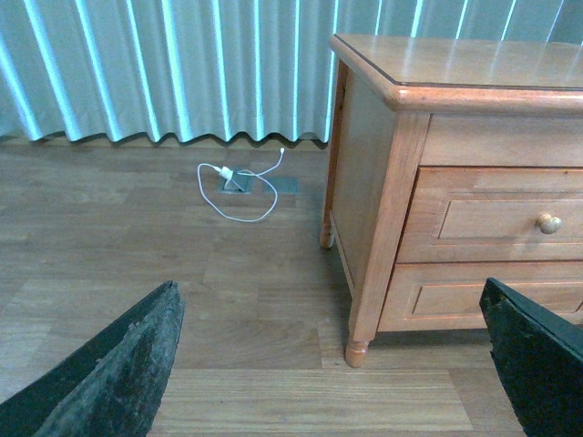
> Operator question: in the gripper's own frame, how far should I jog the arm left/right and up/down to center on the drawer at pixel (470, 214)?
Right: 21.9 centimeters, down: 15.0 centimeters.
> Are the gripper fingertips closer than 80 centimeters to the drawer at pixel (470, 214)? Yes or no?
Yes.
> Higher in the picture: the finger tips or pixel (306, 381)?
The finger tips.
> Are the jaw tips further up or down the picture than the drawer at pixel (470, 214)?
Down.
